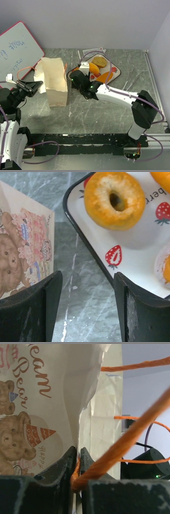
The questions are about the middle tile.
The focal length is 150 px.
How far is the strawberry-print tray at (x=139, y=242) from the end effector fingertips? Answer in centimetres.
16.2 centimetres
